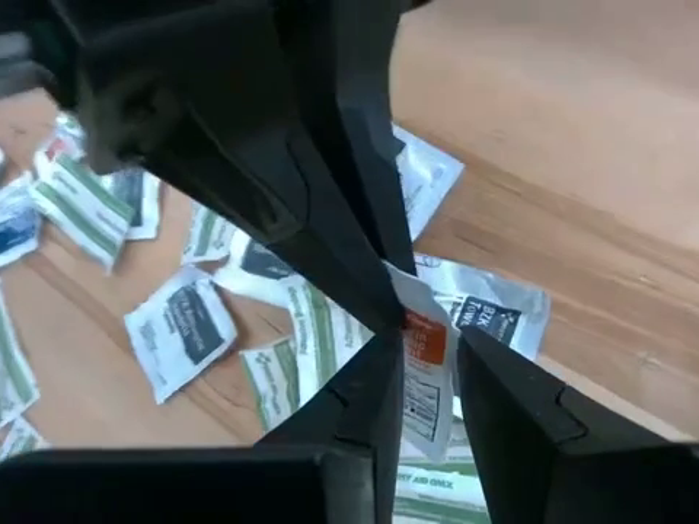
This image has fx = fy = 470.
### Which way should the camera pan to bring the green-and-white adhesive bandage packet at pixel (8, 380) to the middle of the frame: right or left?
left

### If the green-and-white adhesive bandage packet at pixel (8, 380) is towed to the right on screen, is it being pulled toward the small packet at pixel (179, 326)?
yes

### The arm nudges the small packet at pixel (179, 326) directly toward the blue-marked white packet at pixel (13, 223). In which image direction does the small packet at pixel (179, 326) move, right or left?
left

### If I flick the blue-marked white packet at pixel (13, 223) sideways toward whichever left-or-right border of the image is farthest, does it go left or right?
right

